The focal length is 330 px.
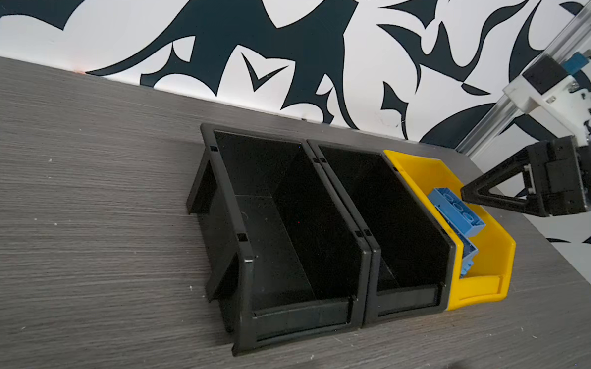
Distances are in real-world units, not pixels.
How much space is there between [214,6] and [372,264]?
1.295ft

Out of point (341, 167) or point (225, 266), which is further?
point (341, 167)

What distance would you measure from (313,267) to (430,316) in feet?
0.53

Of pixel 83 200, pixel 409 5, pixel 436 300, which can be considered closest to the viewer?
pixel 83 200

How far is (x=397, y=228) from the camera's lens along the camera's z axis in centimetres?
39.7

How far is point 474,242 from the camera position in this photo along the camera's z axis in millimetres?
453

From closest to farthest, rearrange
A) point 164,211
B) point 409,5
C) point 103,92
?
point 164,211 < point 103,92 < point 409,5

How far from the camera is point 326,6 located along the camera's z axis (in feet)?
1.81

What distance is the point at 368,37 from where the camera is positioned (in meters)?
0.62

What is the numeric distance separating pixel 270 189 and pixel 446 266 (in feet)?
0.64

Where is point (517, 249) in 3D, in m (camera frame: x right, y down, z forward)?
(0.381, 0.111, 0.637)

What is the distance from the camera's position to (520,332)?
458 millimetres

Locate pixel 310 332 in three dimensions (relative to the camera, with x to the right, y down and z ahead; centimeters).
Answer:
(1.0, 10.8, 25.5)

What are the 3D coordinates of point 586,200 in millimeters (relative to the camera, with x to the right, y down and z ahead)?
(257, 16, 339)

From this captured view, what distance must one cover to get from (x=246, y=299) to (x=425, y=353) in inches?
8.90

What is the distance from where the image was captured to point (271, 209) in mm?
386

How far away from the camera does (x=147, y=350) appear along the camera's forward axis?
0.712 ft

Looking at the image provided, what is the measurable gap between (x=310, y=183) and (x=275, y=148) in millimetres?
50

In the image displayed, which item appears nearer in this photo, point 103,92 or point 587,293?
point 103,92

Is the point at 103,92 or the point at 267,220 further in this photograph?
the point at 103,92

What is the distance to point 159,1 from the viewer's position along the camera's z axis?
438 millimetres

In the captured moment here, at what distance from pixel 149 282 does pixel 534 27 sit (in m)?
0.89

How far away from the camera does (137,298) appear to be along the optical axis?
239 mm
